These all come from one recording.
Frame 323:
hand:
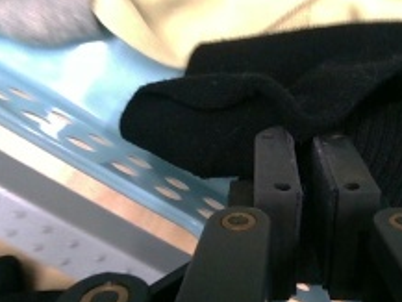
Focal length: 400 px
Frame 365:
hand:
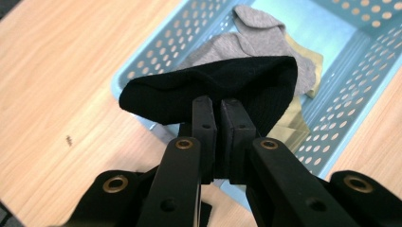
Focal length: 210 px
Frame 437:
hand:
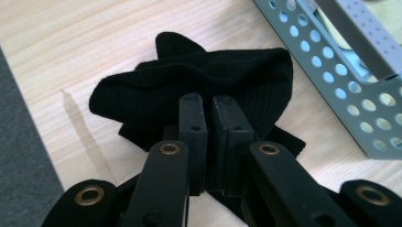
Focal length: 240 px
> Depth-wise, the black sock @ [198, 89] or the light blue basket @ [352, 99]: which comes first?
the black sock
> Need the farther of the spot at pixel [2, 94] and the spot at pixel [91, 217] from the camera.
the spot at pixel [2, 94]
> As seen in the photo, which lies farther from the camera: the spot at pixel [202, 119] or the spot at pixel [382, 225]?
the spot at pixel [202, 119]
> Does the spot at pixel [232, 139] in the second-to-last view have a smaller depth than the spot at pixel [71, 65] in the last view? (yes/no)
yes
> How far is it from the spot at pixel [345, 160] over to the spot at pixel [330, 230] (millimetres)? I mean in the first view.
19 millimetres
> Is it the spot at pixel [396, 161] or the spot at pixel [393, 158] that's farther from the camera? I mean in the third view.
the spot at pixel [396, 161]
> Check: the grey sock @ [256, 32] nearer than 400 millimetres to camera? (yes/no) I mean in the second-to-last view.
yes
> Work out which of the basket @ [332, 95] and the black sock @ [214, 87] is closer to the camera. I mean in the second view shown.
the black sock
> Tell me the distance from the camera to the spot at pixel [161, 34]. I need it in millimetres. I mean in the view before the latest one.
218 millimetres
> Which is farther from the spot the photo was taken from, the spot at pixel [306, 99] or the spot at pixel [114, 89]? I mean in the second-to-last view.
the spot at pixel [306, 99]
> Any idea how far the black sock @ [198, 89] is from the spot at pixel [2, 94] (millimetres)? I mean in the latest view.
970 millimetres
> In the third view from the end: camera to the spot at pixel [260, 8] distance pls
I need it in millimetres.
155 millimetres
